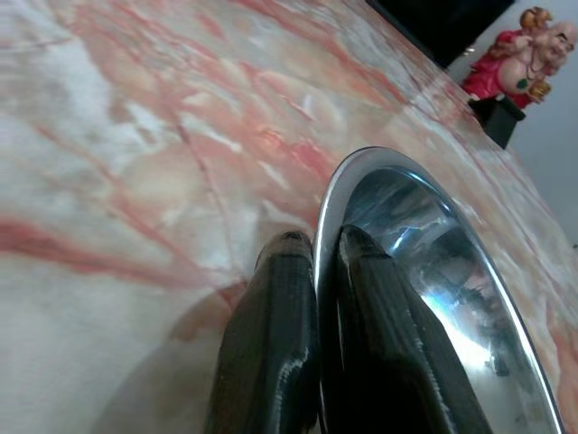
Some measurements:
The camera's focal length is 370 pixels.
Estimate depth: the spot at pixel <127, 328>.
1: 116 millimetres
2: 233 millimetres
1

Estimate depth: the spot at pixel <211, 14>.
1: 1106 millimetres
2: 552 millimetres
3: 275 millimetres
3

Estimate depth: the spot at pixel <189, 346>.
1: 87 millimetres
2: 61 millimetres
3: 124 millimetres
3

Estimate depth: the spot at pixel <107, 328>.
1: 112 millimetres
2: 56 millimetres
1

